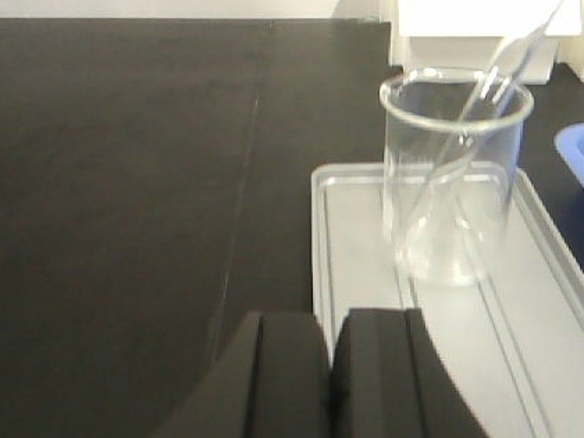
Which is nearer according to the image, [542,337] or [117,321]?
[542,337]

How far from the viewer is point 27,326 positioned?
14.04 inches

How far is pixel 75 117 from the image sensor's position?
0.565m

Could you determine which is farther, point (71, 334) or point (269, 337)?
point (71, 334)

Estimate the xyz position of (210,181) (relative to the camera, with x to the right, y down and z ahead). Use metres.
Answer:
(-0.056, -0.026, 0.473)

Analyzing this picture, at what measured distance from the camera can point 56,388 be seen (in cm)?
32.1

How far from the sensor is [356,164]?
47.5 centimetres

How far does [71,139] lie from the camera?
1.741 feet

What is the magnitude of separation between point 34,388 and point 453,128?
225mm

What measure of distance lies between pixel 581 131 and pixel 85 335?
33.9cm

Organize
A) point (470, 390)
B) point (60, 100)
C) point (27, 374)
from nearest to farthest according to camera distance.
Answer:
point (470, 390)
point (27, 374)
point (60, 100)

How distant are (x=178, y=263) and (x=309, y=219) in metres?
0.086

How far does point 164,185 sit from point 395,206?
0.178 metres

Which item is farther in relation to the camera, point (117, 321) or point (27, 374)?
point (117, 321)

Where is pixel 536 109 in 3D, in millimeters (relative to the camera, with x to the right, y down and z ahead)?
(205, -92, 562)

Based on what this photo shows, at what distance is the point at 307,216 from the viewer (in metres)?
0.433

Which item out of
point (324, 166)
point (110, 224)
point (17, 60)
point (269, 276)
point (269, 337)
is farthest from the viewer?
point (17, 60)

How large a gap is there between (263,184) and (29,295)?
163mm

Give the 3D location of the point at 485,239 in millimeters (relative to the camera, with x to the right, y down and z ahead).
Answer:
(103, 11, 359)

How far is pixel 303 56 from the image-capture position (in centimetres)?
67.5

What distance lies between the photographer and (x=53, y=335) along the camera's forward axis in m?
0.350

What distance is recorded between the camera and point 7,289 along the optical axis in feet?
1.251

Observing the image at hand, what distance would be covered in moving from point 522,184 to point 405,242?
127 millimetres
